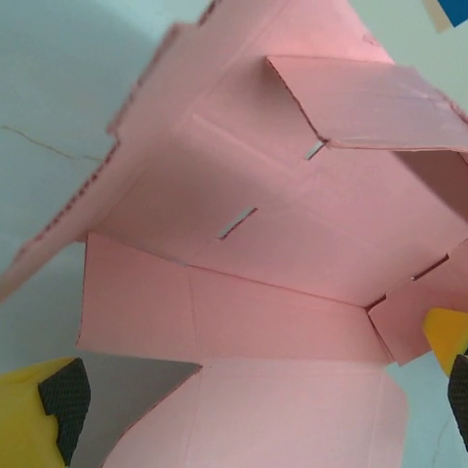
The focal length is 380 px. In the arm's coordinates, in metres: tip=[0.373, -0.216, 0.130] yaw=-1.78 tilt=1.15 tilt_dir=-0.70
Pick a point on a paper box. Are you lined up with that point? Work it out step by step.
Paper box: pixel (292, 197)
Spot straight below the gripper: (77, 401)
Gap right in the image ≈ 0.016 m
Gap up in the image ≈ 0.061 m
Image right, in the arm's axes = (cos(yaw), sin(yaw)) = (cos(-1.78), sin(-1.78)) = (-0.208, -0.978)
Image up, in the arm's axes = (-sin(yaw), cos(yaw)) = (0.978, -0.208)
Move = gap right * image right + gap up * image up = 0.016 * (-0.208, -0.978) + 0.061 * (0.978, -0.208) = (0.056, -0.028) m
Goal = tip + move = (0.373, -0.216) + (0.056, -0.028) = (0.429, -0.244) m
Length of the move = sqrt(0.056^2 + (-0.028)^2) = 0.063 m
Lined up (within 0.02 m)? 0.063 >= 0.02, so no
